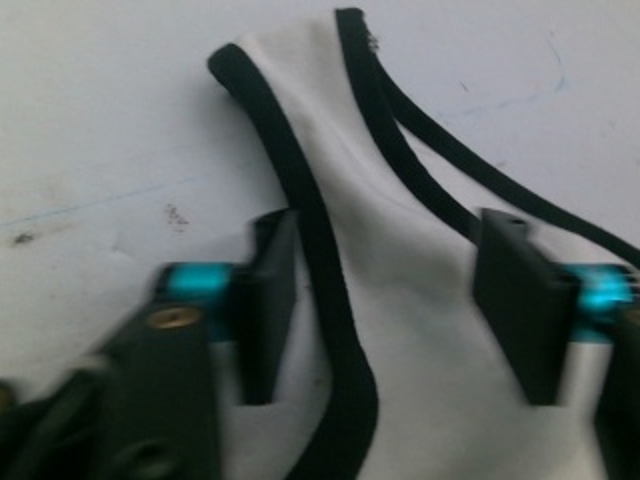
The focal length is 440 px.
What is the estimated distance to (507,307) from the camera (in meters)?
0.087

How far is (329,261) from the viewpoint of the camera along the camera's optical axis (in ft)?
0.330

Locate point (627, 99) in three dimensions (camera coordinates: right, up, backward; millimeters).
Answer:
(154, 71, -207)

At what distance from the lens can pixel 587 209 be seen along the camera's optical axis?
15.7 centimetres

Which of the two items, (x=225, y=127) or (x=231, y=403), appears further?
(x=225, y=127)

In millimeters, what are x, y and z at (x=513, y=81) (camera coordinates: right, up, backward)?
(85, 70, -185)

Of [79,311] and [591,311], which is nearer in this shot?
[591,311]

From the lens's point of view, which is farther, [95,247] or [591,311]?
[95,247]

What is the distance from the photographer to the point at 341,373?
0.103 metres

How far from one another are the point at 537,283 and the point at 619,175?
134mm

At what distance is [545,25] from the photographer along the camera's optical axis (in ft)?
0.723

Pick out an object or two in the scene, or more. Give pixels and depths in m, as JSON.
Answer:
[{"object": "white strap", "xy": [395, 249], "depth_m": 0.111}]

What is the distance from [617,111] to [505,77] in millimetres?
63

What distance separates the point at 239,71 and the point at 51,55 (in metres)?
0.052

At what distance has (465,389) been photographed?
110 mm

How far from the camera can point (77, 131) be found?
118 mm

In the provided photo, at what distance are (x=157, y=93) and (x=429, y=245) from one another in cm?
9.0

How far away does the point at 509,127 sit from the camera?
168 millimetres
